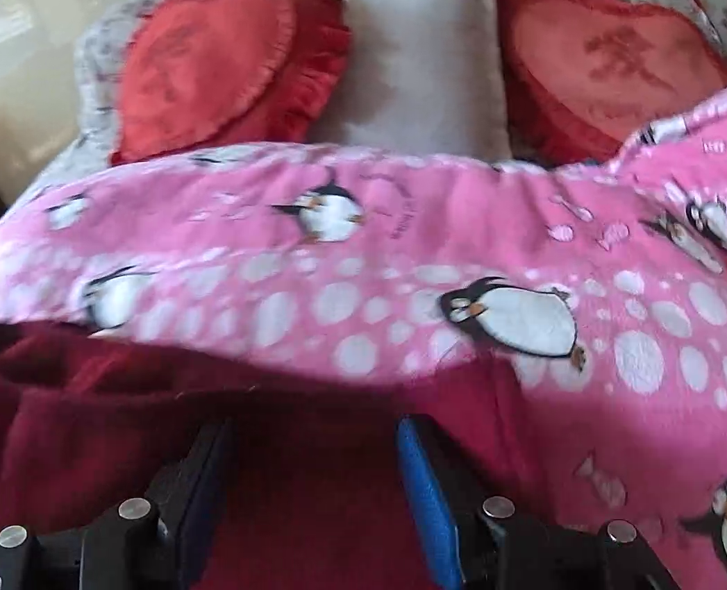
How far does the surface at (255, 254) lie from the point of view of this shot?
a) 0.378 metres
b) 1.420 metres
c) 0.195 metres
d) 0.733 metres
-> c
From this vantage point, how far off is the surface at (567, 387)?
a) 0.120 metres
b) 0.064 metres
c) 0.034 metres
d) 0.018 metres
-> a
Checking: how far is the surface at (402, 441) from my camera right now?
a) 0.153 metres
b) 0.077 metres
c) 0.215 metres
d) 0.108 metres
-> d
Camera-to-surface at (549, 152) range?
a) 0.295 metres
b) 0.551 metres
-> b
